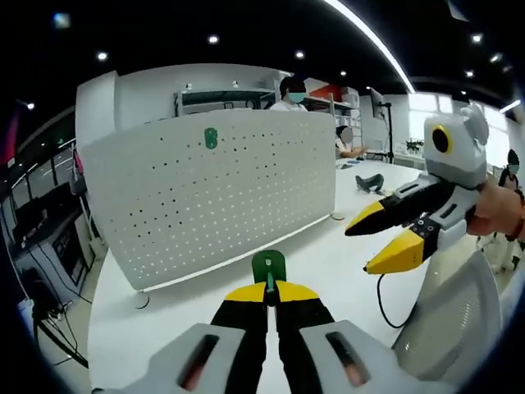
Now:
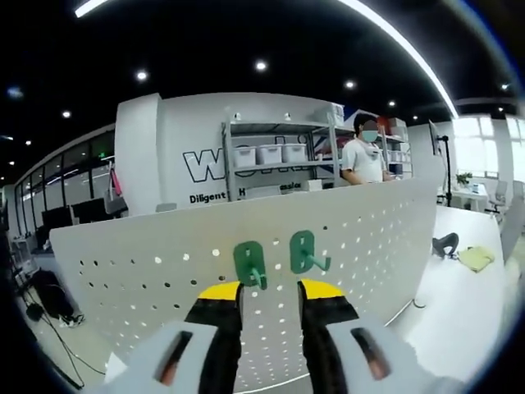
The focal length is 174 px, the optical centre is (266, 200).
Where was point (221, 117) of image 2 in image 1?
[174, 88]
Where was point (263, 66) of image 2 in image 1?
[214, 39]
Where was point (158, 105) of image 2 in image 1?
[115, 82]
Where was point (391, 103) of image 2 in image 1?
[343, 73]
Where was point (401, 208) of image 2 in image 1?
[280, 126]
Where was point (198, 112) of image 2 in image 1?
[153, 85]
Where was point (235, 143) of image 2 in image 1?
[186, 111]
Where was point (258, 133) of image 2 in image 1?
[208, 100]
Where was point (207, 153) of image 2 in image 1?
hidden
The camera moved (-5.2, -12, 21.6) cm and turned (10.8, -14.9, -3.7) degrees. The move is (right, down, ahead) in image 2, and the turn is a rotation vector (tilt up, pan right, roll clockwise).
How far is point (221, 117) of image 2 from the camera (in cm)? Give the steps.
Same point in image 1: (174, 88)
Lens distortion: too large to triangulate
Depth ≈ 238.4 cm
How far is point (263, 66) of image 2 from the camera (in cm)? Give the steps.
Same point in image 1: (214, 39)
Lens distortion: too large to triangulate
Depth ≈ 189.9 cm
